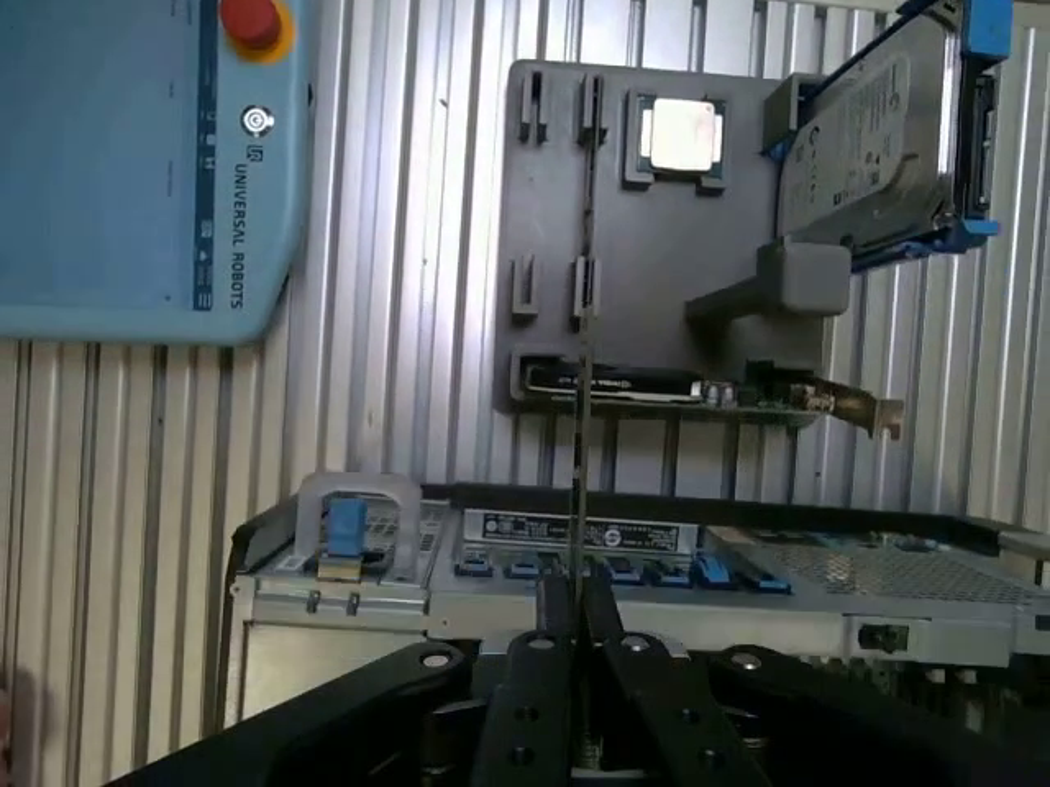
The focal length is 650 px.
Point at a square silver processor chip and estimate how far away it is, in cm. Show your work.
Pixel: (680, 140)
Edge pixels: (643, 132), (721, 139)
Span in the image = sqrt((721 - 643)**2 + (139 - 132)**2) = 78 px
Physical span ~ 4.8 cm
Depth = focal length * physical span / span in the image = 650 * 4.8 / 78 = 40.0 cm
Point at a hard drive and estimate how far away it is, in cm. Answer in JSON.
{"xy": [888, 163], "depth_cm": 29.5}
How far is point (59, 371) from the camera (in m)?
0.388
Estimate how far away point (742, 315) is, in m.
0.331
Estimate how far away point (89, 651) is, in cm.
39.3
